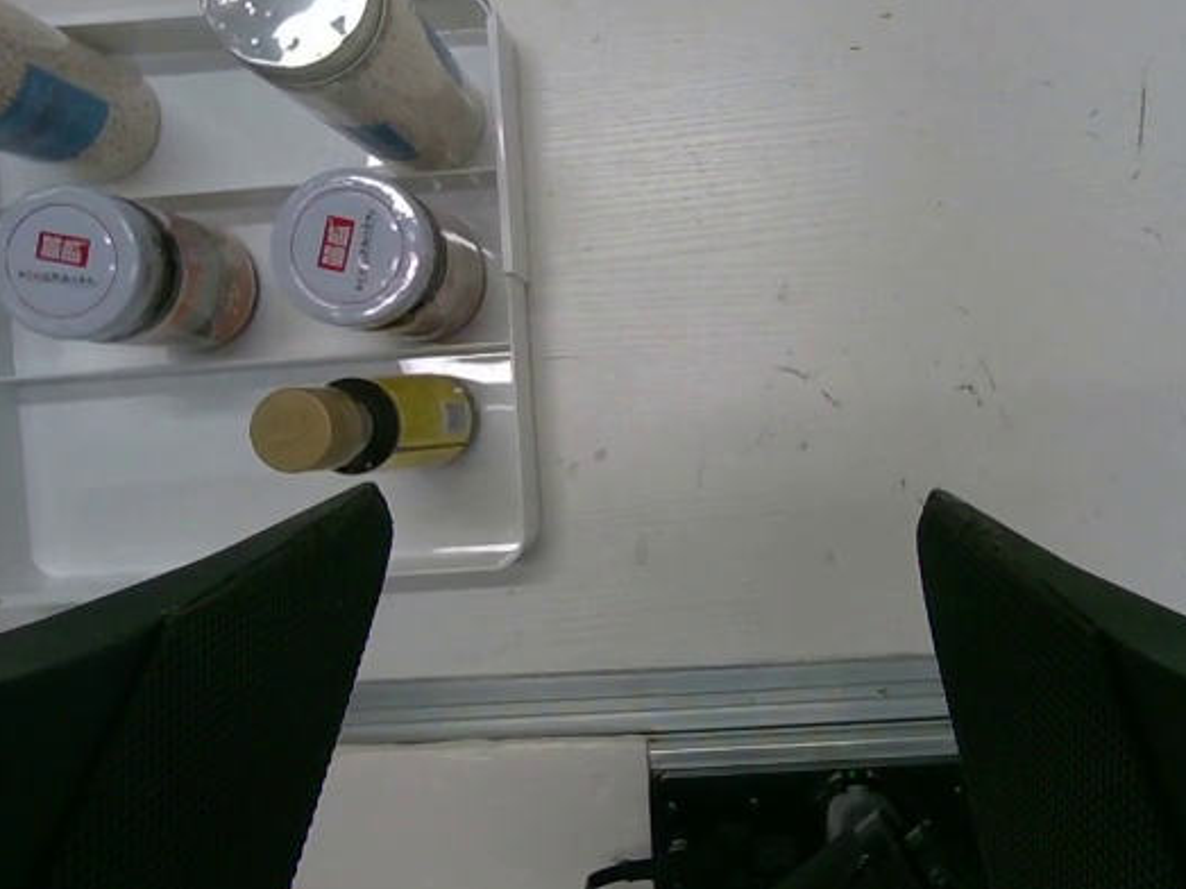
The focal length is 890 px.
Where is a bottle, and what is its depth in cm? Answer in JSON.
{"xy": [44, 100], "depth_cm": 36.2}
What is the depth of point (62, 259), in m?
0.344
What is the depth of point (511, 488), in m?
0.437
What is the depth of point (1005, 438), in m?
0.430
